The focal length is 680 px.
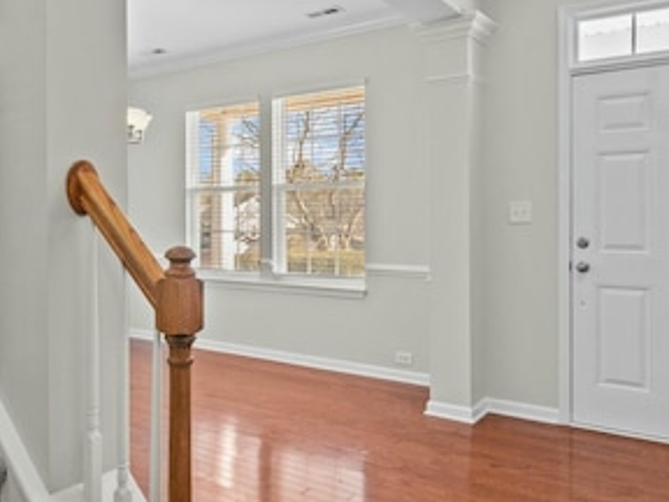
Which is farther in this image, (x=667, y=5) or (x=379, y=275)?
(x=379, y=275)

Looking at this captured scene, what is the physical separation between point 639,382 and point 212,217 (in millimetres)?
3496

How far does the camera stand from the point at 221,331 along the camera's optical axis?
5.78 m

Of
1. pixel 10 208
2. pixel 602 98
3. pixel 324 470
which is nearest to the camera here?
pixel 10 208

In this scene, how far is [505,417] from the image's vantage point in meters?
4.16

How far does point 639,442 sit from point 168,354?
3.18m

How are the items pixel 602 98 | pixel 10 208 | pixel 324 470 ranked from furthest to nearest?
pixel 602 98 → pixel 324 470 → pixel 10 208

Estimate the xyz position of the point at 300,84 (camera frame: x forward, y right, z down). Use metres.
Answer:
(5.27, -0.29, -1.30)

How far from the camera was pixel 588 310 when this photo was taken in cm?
395

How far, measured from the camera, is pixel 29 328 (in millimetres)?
1497

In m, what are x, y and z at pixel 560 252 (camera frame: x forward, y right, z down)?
(4.01, 1.25, 0.00)

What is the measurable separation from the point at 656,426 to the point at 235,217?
11.1 feet

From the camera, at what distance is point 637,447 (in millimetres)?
3702

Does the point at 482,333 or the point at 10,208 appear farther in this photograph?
the point at 482,333

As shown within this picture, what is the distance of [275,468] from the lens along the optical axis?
10.4 feet

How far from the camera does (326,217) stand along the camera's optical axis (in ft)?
17.3

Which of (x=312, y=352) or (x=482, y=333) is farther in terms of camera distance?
(x=312, y=352)

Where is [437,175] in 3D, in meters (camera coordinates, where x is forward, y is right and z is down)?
(4.13, 0.59, -0.45)

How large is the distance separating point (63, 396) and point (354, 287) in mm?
3675

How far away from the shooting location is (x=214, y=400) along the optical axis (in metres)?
4.27

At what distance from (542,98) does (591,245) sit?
875mm

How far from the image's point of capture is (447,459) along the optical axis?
3.42m

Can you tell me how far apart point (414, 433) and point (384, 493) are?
860 mm
